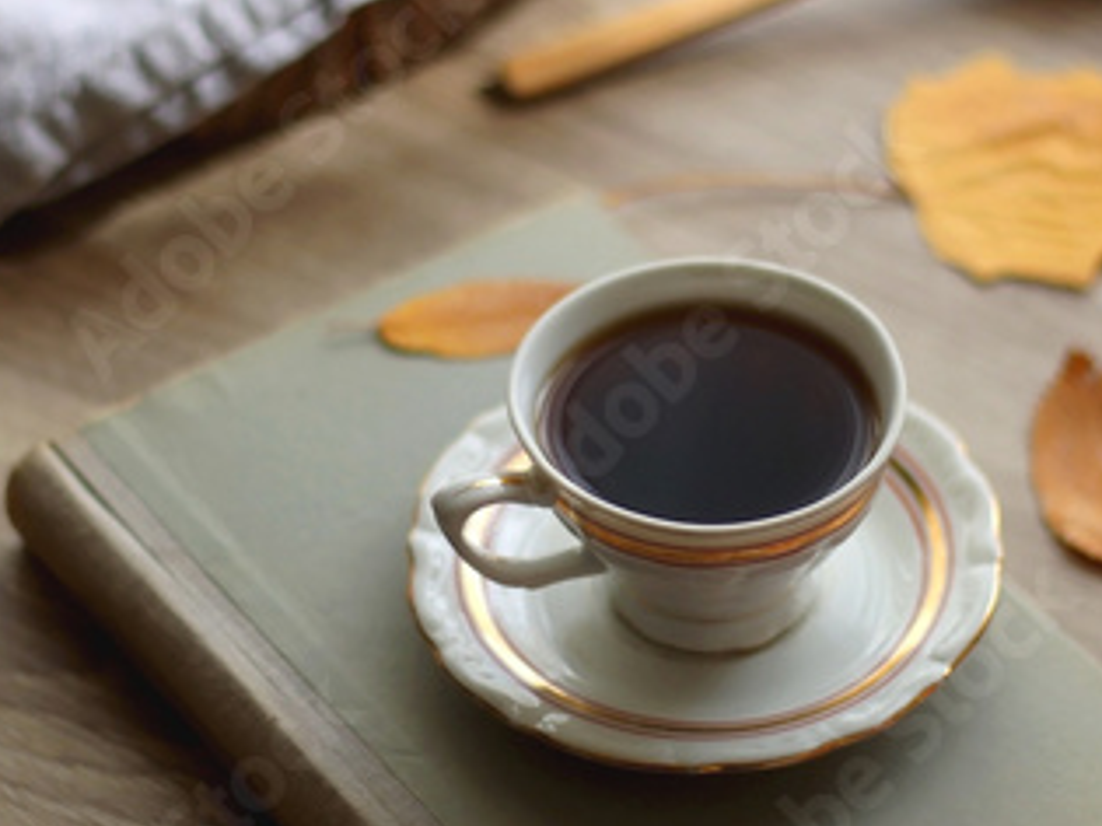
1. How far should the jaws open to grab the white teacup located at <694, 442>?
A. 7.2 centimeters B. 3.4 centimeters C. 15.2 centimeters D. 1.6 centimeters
A
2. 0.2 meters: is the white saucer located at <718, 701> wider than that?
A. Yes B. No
B
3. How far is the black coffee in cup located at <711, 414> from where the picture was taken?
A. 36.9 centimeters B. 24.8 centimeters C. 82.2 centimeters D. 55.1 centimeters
D
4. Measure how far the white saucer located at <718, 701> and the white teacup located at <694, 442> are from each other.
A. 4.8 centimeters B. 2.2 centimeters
A
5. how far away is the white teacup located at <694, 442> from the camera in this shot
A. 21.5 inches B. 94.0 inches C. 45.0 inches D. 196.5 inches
A
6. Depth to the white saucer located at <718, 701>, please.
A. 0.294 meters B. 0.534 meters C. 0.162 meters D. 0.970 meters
B
